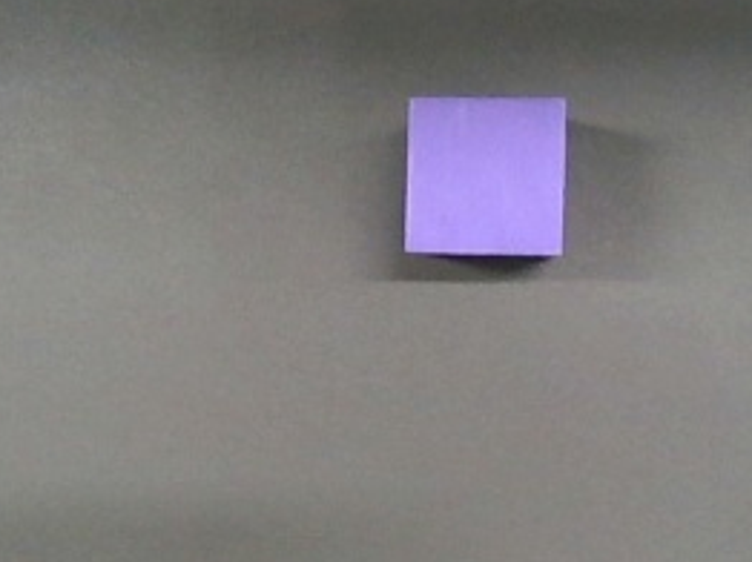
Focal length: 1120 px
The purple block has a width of 6.0 centimeters.
